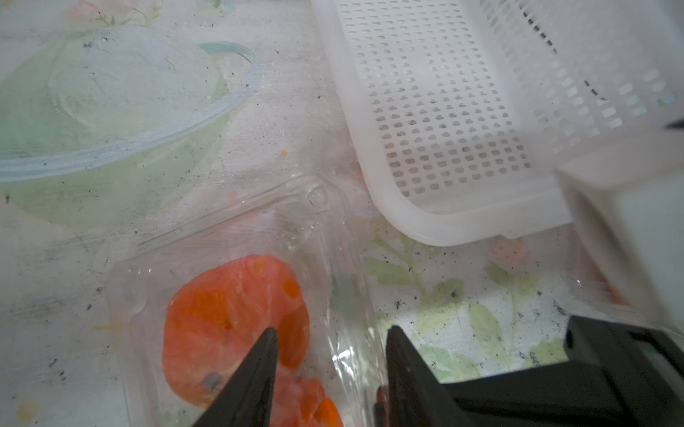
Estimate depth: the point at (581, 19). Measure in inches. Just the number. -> 8.9
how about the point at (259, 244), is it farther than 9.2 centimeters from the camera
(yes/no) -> Yes
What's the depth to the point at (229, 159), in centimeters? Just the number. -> 21.5
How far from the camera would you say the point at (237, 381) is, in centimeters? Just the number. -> 6.8
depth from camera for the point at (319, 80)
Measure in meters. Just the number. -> 0.248
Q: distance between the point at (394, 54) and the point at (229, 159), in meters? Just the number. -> 0.204
